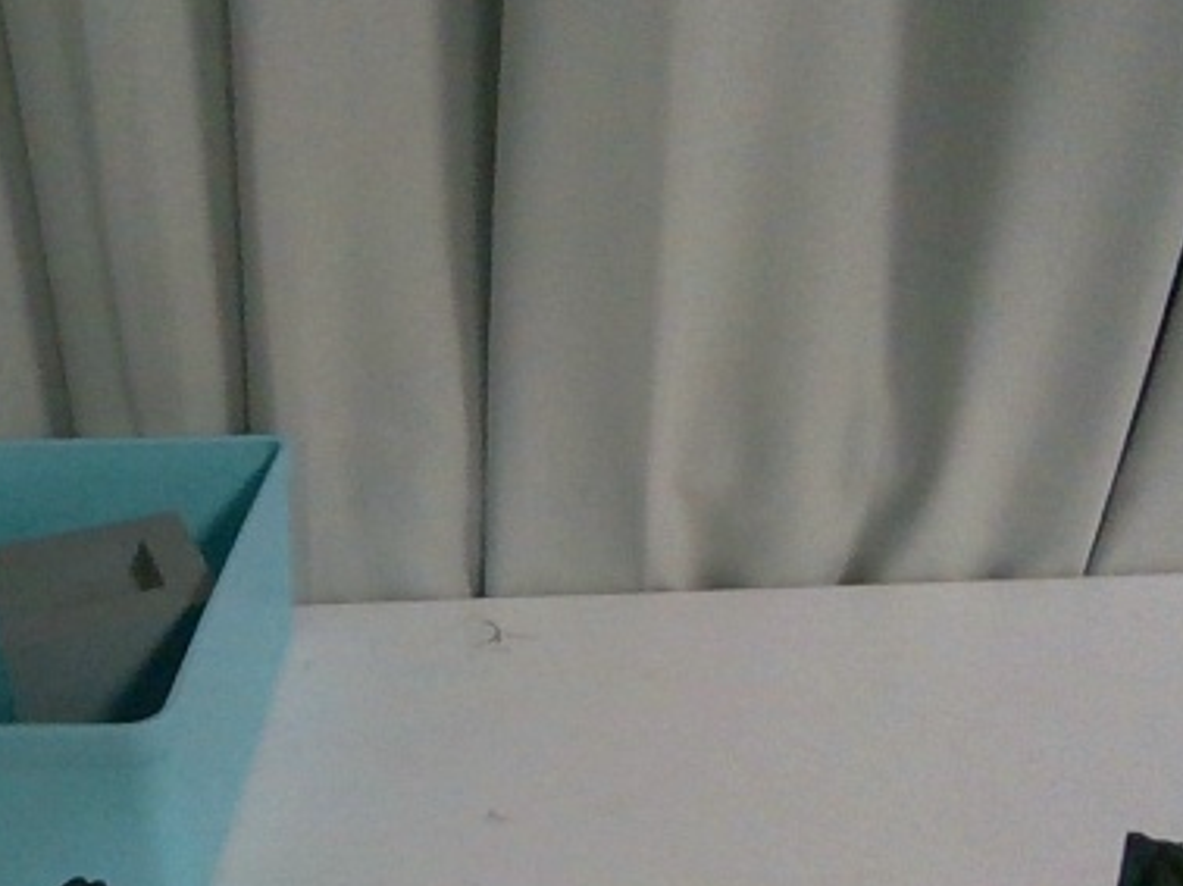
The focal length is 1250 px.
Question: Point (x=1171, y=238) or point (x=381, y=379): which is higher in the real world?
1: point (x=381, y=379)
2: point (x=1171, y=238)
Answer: 2

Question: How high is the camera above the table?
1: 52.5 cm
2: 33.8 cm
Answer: 2

